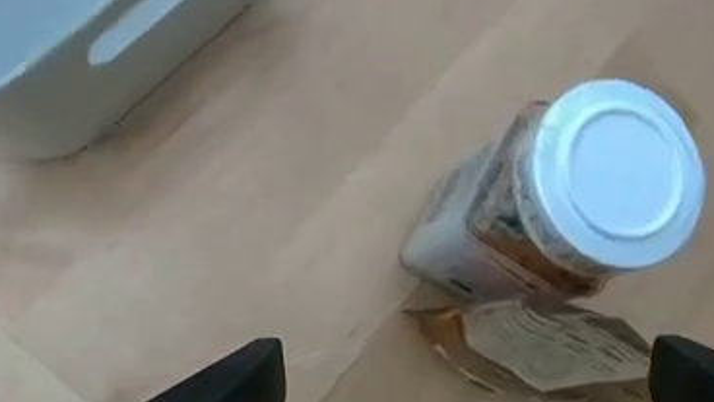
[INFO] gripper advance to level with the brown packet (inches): 2.0
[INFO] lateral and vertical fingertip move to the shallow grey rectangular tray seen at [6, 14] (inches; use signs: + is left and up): [5.7, 2.5]
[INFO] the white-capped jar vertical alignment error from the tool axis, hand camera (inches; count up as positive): 0.8
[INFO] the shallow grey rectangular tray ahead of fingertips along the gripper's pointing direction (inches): 5.0
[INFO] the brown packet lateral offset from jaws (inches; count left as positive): -1.0
